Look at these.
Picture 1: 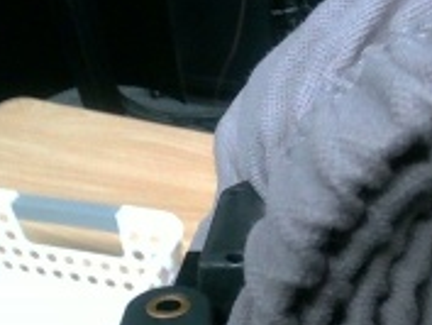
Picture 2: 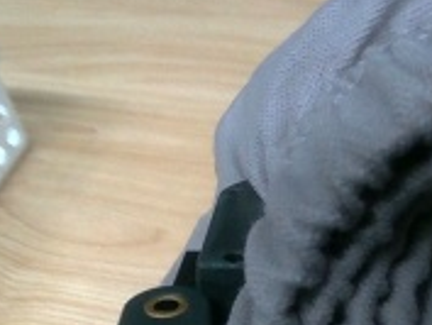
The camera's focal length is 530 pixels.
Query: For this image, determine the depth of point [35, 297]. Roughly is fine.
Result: 0.22 m
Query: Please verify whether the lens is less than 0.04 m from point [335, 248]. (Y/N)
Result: N
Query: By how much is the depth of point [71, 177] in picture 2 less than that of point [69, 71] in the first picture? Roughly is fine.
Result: 1.27 m
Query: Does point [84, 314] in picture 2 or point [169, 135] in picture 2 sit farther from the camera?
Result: point [169, 135] in picture 2
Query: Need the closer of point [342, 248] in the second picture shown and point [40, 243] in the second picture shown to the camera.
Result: point [342, 248] in the second picture shown
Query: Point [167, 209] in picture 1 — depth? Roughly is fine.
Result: 0.46 m
